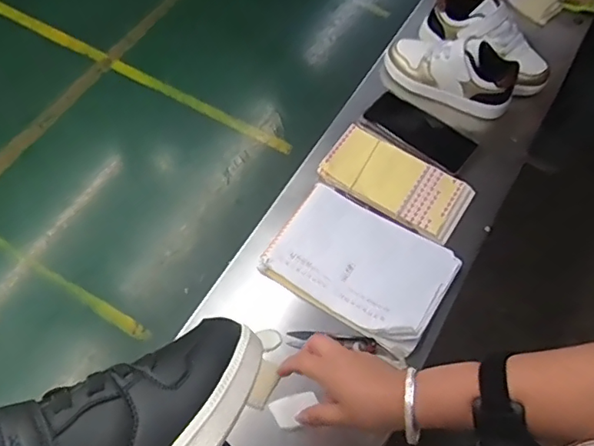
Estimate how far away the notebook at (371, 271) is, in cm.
69.5
